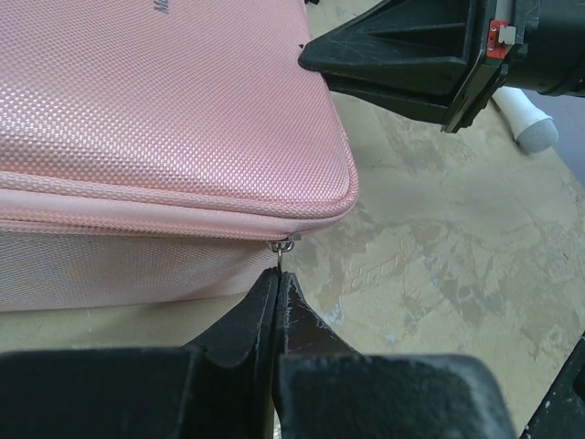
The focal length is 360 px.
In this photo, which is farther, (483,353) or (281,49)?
(483,353)

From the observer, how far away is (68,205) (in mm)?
94

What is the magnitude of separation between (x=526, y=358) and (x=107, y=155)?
1.127 ft

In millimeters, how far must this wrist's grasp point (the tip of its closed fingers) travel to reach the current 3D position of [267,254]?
14

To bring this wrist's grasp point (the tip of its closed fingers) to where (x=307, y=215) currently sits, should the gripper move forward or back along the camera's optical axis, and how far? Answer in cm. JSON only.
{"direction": "back", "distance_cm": 2.2}

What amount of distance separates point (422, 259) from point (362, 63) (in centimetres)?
17.6

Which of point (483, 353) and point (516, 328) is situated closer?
point (483, 353)

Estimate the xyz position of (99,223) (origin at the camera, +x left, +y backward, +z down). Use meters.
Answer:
(0.056, -0.100, 0.000)

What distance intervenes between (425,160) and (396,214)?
9.8 centimetres

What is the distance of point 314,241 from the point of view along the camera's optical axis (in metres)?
0.25

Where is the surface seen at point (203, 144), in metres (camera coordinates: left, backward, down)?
(0.031, -0.116, -0.025)

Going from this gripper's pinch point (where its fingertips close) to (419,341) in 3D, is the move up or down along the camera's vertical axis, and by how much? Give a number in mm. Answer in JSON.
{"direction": "down", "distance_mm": 60}

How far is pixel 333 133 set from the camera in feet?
0.51

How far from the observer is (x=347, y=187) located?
0.460 ft

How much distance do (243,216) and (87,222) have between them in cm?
4.5

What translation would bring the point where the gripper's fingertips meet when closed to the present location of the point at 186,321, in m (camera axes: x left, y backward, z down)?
(0.050, -0.036, 0.027)

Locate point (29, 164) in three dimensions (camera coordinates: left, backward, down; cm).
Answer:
(7.1, -9.3, -1.5)

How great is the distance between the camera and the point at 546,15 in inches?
6.51

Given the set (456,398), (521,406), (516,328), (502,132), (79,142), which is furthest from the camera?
(502,132)

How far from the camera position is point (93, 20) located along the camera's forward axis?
12.0cm

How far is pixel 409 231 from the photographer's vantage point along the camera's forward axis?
0.30 meters

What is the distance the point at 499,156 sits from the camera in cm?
46.0

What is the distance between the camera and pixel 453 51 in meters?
0.17

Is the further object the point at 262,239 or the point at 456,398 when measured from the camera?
the point at 262,239

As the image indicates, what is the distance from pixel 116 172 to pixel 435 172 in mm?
331

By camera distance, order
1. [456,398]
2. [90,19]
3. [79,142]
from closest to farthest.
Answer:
1. [456,398]
2. [79,142]
3. [90,19]

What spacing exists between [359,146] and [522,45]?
0.572ft
